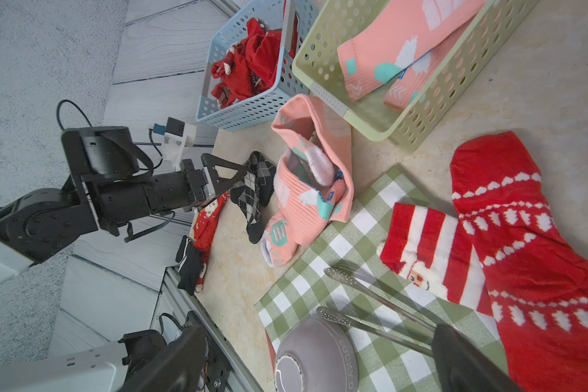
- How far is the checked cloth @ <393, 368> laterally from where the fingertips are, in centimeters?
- right 7.9 centimeters
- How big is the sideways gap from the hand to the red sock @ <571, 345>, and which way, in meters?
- right 0.182 meters
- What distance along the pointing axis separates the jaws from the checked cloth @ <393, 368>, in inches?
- 3.6 inches
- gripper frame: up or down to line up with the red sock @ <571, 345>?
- down
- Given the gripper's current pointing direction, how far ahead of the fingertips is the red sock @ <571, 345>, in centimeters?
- 4.6 centimeters
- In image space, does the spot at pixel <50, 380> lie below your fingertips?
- yes
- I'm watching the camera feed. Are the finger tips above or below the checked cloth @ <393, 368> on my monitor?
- above
